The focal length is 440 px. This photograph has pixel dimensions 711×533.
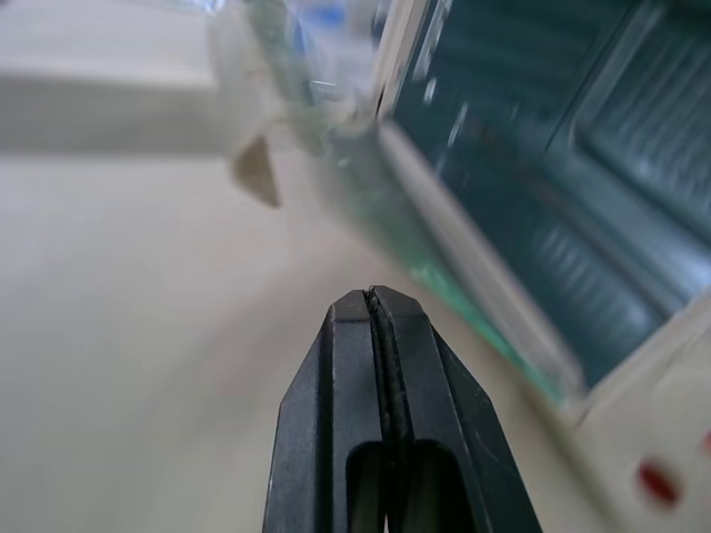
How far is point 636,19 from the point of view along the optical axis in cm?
34.7

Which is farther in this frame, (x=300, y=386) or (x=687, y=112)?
(x=687, y=112)

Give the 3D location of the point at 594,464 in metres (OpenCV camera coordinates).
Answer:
(0.104, 0.085, 0.185)

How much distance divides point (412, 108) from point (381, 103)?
0.026 metres

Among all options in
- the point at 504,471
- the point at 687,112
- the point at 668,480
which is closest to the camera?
the point at 504,471

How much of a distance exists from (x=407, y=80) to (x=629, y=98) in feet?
0.612

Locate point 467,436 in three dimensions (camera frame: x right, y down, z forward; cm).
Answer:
(1.6, 2.4, 6.0)

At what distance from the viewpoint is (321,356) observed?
0.240ft

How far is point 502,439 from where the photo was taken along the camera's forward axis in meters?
0.061

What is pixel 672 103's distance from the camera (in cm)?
33.2

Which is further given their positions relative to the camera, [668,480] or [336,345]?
[668,480]

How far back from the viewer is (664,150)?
33.6 cm

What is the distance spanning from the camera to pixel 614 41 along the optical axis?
0.357m

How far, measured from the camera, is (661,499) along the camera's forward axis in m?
0.163

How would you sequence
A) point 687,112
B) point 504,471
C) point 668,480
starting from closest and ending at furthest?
1. point 504,471
2. point 668,480
3. point 687,112

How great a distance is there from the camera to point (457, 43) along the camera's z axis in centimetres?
33.1

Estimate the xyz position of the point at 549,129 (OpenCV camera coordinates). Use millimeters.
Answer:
(173, -119, 377)

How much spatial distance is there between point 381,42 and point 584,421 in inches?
10.77

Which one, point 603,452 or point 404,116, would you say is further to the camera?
point 404,116

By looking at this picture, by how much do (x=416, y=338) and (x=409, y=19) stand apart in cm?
29.7

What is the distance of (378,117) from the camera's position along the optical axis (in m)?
0.353

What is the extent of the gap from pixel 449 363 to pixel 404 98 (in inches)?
12.39

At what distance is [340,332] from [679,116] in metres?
0.379
